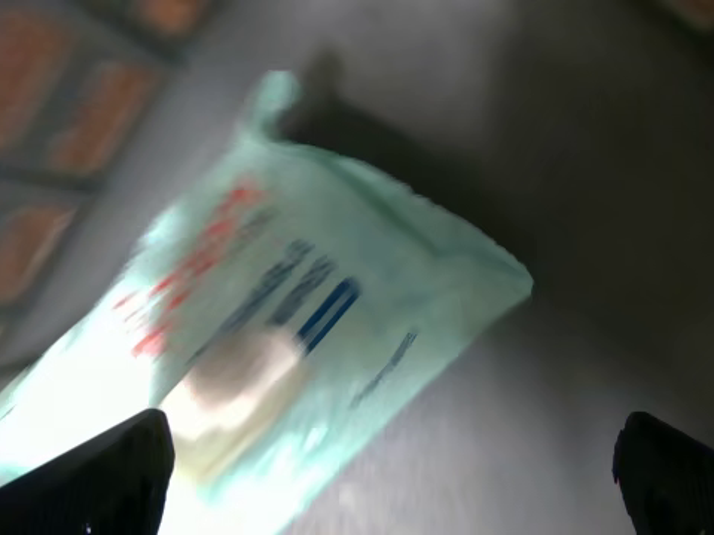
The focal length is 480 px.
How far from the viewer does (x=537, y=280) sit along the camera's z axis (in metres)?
0.12

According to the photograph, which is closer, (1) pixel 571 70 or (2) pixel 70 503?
(2) pixel 70 503

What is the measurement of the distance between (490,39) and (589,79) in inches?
0.97

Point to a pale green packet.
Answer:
(253, 357)

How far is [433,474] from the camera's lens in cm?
12.6

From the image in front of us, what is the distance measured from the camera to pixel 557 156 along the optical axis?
11.0cm

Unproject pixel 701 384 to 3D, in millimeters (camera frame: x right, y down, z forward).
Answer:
(85, 29, 113)

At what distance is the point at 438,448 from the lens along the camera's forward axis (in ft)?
0.41

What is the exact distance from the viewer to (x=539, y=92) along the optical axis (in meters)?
0.11

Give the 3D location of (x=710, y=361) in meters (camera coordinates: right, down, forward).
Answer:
(0.087, 0.023, 0.112)

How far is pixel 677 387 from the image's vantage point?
114 millimetres

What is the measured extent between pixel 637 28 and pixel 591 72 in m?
0.01

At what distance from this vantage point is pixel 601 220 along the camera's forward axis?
11.2cm

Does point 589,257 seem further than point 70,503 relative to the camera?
Yes

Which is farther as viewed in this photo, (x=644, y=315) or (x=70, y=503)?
(x=644, y=315)

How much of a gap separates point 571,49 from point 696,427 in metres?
0.10

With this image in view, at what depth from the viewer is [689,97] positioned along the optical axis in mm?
103

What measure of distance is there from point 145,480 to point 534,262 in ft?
0.31
